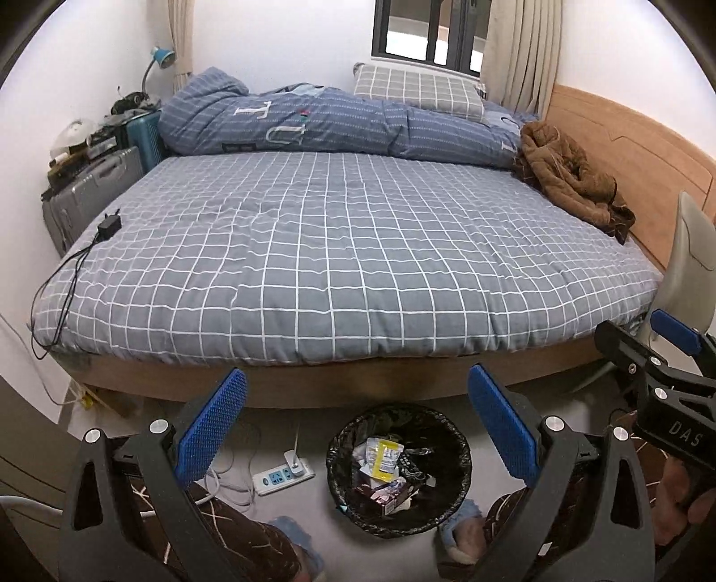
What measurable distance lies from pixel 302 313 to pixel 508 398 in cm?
30.9

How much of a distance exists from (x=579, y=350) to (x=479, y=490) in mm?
482

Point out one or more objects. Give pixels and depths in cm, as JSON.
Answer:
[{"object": "white power strip", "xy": [281, 477], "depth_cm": 58.9}, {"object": "yellow-and-white sachet", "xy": [384, 456], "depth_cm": 55.0}, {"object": "checked bedspread", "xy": [349, 250], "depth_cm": 47.1}, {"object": "dark snack box", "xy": [381, 490], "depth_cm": 49.7}]

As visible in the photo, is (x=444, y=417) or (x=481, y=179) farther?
(x=481, y=179)

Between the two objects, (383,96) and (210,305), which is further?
(383,96)

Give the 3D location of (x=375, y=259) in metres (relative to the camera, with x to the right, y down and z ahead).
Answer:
(0.034, -0.057, 0.453)

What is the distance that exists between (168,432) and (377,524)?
48.1 centimetres

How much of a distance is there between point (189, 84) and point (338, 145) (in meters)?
0.76

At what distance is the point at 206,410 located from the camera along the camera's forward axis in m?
0.08

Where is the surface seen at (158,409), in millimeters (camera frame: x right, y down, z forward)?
(-661, 387, 693)

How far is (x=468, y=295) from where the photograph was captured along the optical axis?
1.318 ft

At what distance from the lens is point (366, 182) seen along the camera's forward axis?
0.74 meters

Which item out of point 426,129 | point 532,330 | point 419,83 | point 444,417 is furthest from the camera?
point 419,83

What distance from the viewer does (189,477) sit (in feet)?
0.19

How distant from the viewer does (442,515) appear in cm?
36.6

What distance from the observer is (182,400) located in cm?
49.2

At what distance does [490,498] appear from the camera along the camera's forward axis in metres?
0.57

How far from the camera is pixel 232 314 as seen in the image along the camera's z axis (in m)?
0.35
